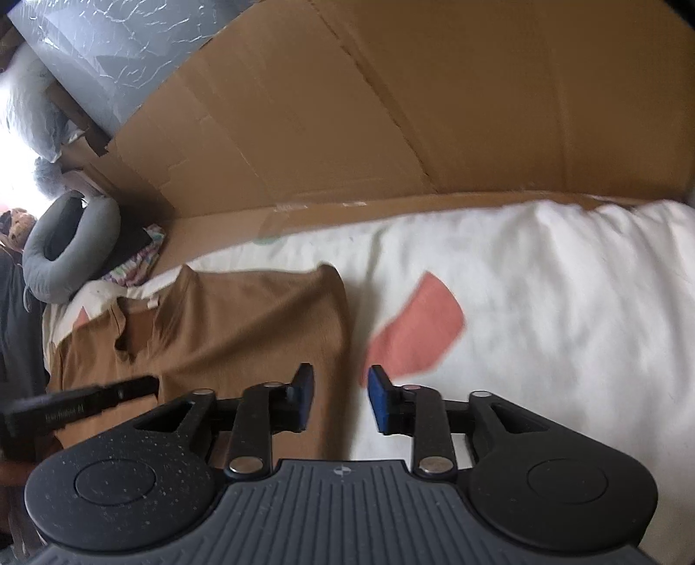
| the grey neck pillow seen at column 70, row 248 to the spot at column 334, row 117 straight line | 56 centimeters |
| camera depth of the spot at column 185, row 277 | 33 centimeters |
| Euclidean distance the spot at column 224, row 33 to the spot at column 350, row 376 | 29 centimeters |
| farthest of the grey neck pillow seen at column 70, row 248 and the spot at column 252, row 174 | the grey neck pillow seen at column 70, row 248 |
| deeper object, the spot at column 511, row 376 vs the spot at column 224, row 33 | the spot at column 224, row 33 |
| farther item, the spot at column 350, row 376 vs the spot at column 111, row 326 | the spot at column 111, row 326 |
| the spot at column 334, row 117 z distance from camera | 23 centimeters |
